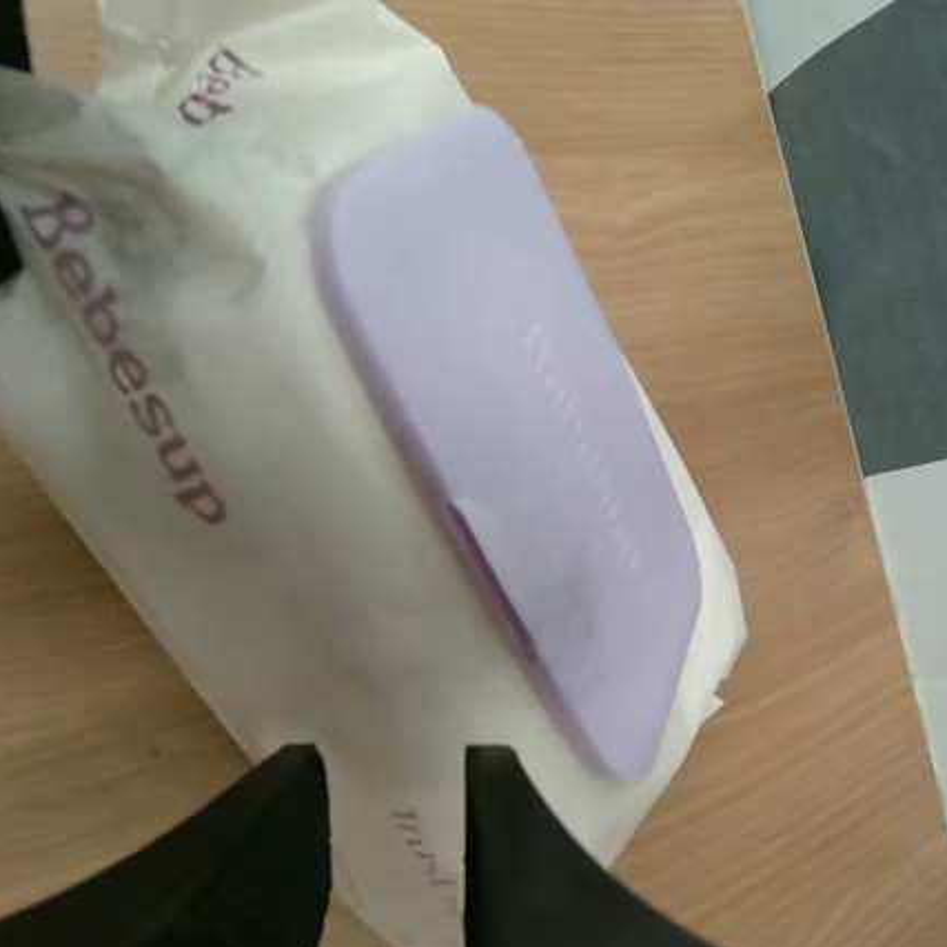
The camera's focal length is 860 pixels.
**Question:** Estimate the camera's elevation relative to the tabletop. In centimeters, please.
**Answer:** The lens's height over the tabletop is 22 centimetres.

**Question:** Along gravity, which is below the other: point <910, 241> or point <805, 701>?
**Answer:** Of point <910, 241> and point <805, 701>, point <805, 701> is lower.

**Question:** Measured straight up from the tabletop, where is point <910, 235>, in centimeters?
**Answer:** Relative to the tabletop, the height of point <910, 235> is 4 centimetres.

